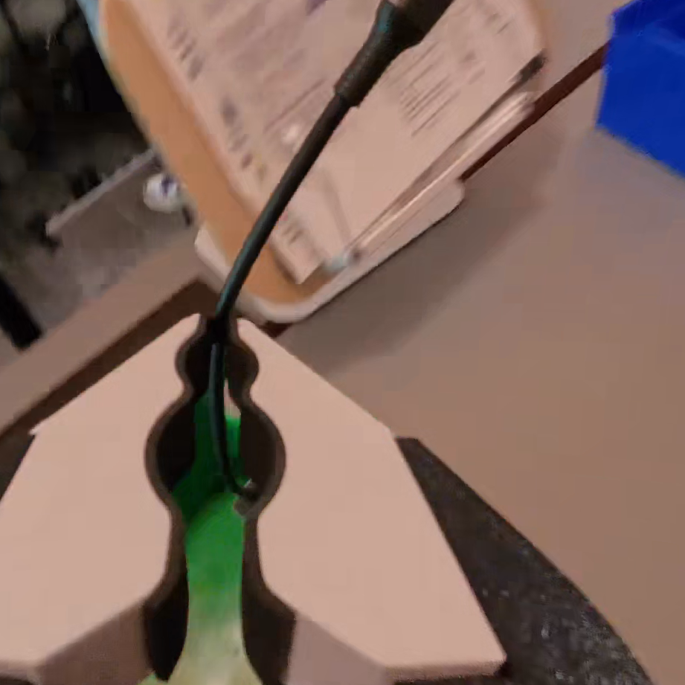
The vector from the grey-brown table at pixel [582, 445] to the point at [464, 130] has a length of 9.6 in.
The camera is separated from the grey-brown table at pixel [582, 445] by 18.2 in.
The distance from the camera to the point at [464, 130] is 19.3 in.
The photo places the point at [456, 135] at a depth of 19.1 in.
When the point at [593, 656] and the point at [160, 164] are compared by camera distance, the farther is the point at [160, 164].
